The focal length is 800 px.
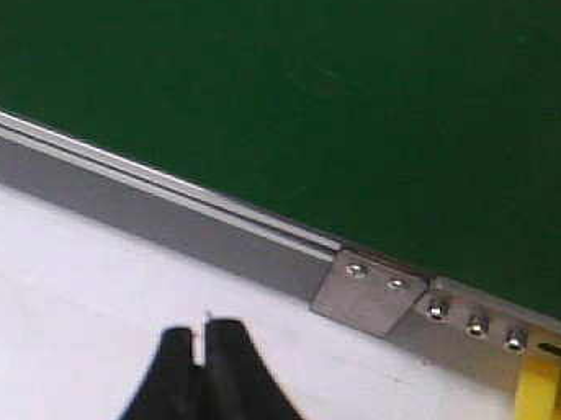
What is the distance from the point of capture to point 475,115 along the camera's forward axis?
0.329 meters

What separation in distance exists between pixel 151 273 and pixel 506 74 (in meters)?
0.171

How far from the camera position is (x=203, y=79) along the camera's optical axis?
0.317m

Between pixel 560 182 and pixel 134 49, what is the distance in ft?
0.566

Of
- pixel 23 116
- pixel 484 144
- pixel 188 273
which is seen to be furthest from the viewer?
pixel 188 273

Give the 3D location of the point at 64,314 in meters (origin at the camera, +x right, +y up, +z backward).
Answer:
(-0.092, -0.045, -0.339)

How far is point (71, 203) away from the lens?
0.361 metres

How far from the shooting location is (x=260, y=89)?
319 millimetres

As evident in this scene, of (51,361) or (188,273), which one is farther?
(188,273)

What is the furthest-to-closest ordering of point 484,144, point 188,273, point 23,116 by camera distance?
point 188,273 → point 484,144 → point 23,116

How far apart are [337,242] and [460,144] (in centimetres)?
6.6

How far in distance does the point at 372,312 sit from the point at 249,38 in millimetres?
122

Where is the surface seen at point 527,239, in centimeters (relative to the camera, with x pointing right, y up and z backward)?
(8.9, -1.0, -30.8)

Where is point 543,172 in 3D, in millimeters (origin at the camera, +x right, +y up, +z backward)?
(100, 15, -322)

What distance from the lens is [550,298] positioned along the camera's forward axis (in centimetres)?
30.0

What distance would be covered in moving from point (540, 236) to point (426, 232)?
0.042 meters

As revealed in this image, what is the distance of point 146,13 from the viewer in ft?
1.069

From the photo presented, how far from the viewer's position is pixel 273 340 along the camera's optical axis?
349mm

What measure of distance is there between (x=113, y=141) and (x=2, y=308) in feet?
0.310

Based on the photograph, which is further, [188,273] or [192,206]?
[188,273]

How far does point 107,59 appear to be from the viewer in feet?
1.028

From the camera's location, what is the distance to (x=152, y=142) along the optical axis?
0.301 metres
